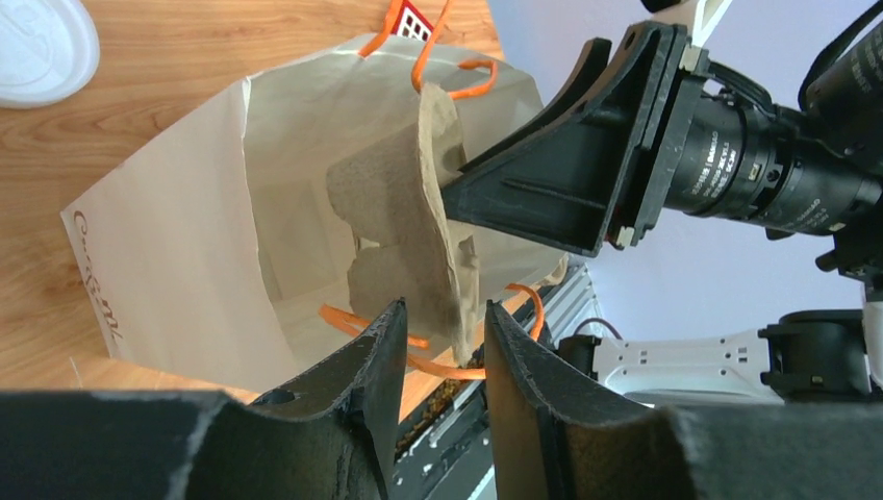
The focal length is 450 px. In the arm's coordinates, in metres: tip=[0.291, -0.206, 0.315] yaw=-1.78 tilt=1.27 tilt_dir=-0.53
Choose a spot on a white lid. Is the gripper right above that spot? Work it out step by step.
White lid: pixel (47, 28)
Going straight down, the gripper lands at: (171, 339)
Gap right in the picture: about -0.113 m
Gap up in the picture: about 0.193 m
Picture right, in the arm's axes = (cos(yaw), sin(yaw)) = (cos(-1.78), sin(-1.78)) = (-0.208, -0.978)
Picture up, in the arm's axes = (-sin(yaw), cos(yaw)) = (0.978, -0.208)
Move = gap right * picture right + gap up * picture up = -0.113 * (-0.208, -0.978) + 0.193 * (0.978, -0.208) = (0.212, 0.070) m
New position = tip + move = (0.291, -0.206) + (0.212, 0.070) = (0.503, -0.136) m
Distance to move = sqrt(0.212^2 + 0.070^2) = 0.223 m
Lined up (within 0.02 m)? 0.223 >= 0.02, so no
